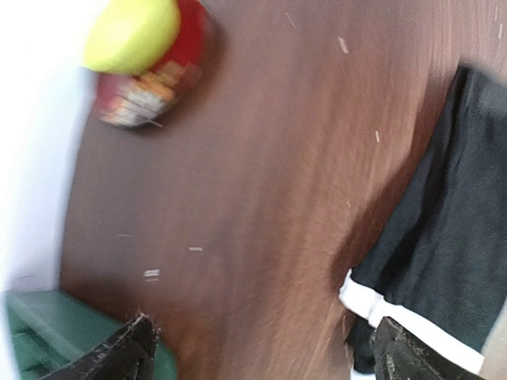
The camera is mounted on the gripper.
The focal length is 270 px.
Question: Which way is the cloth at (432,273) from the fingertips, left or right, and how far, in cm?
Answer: 9.9 cm to the right

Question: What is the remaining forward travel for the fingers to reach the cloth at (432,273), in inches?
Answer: 1.5 in

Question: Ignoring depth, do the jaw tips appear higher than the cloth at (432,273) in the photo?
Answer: no

